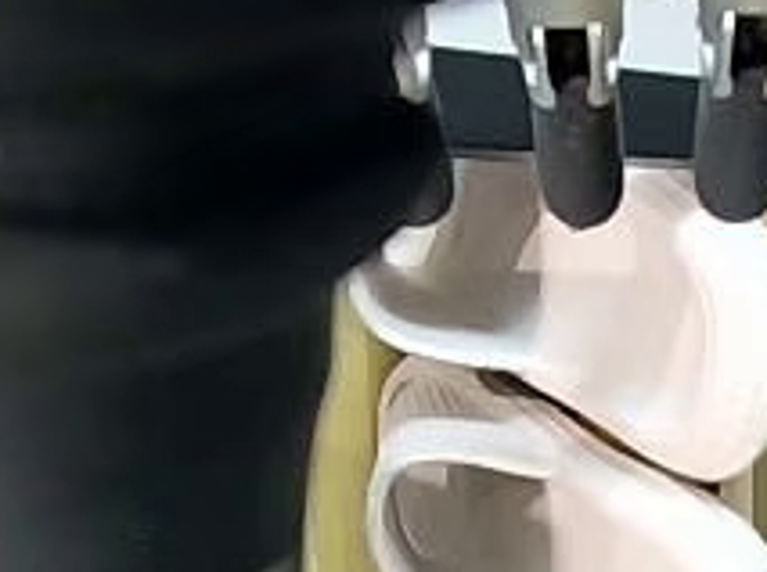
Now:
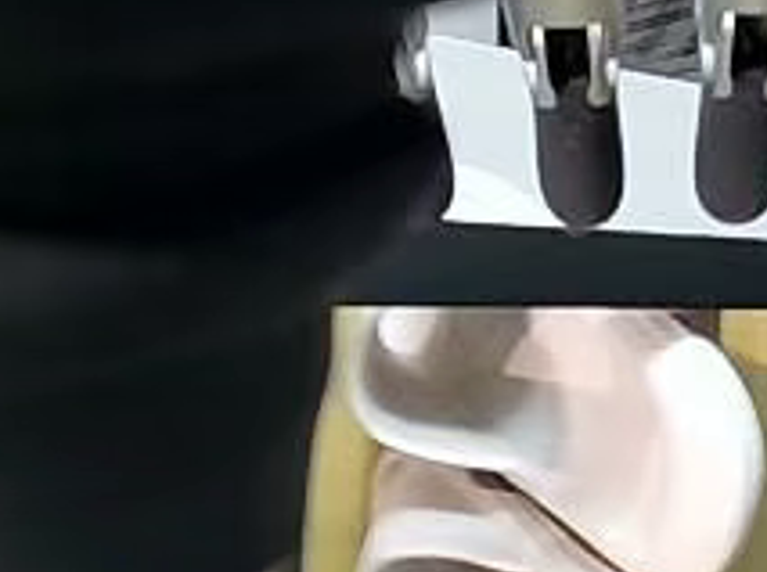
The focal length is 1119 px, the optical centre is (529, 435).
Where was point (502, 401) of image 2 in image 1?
[516, 298]
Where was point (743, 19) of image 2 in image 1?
on the gripper
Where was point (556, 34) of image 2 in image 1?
on the gripper
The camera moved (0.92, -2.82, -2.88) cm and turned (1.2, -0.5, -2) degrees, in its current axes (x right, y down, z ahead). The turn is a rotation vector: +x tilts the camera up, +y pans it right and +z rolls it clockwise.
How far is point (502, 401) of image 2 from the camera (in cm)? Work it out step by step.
Match in image 1: (516, 298)
Lens distortion: small
Without the rotation = (516, 298) rotated by (-1.2, 0.5, 2) degrees = (530, 322)
Disparity in y = 322 - 401 = -79 px
Pixels from centre = 322 - 435 = -113 px
Depth = (focal length * move down - pixels from centre * move ahead) / disparity = (1119 * (-2.82) - (-113) * (-2.88)) / (-79) = (-3155.58 - 325.44) / (-79) = -3481.02 / (-79) = 44.1 cm
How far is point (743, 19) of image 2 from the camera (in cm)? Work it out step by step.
Match in image 1: it moves with the camera, so can't triangulate
Depth ≈ 15.0 cm
